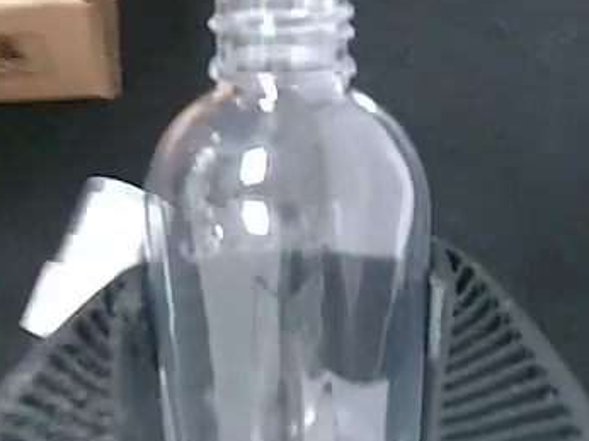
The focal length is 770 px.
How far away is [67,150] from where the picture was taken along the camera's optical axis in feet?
0.689

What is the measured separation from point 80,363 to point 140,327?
0.016 meters

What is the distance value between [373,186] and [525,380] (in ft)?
0.127

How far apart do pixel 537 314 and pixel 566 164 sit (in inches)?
1.87

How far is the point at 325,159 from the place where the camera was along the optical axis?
0.419 ft

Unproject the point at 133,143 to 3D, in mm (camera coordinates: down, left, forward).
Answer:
(-21, 45, 213)

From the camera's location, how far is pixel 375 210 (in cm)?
13.0

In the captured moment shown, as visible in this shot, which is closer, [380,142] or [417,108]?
[380,142]

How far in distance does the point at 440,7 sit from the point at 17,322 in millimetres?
154

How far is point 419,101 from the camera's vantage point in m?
0.231

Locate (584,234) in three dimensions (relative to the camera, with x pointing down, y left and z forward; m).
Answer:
(0.004, -0.086, 0.230)

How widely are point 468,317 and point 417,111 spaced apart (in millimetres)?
110

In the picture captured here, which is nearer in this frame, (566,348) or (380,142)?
(380,142)

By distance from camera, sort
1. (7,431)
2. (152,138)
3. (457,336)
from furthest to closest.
(152,138) → (457,336) → (7,431)

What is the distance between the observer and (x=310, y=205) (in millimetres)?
125

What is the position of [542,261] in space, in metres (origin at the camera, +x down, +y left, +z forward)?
(0.012, -0.072, 0.226)

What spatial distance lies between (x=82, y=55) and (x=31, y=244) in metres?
0.051

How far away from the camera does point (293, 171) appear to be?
0.414 feet

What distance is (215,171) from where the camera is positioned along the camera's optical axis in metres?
0.128

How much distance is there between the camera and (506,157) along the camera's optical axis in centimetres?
23.2

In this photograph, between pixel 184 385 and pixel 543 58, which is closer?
pixel 184 385

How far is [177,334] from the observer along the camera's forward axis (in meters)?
0.133

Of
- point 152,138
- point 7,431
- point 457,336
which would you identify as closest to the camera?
point 7,431
